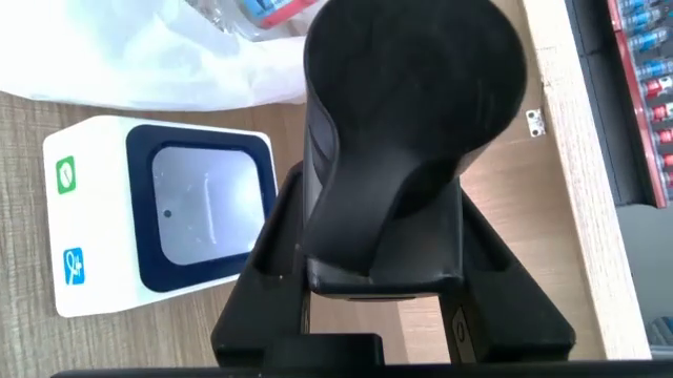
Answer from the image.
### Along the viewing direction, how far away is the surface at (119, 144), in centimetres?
16.2 centimetres.

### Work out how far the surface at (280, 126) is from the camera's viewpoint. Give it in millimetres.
358 millimetres.

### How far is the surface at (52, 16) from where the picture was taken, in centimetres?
13.3 centimetres.

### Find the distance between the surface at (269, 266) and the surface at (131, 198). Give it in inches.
4.3 inches.

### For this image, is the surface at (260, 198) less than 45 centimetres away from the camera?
Yes.

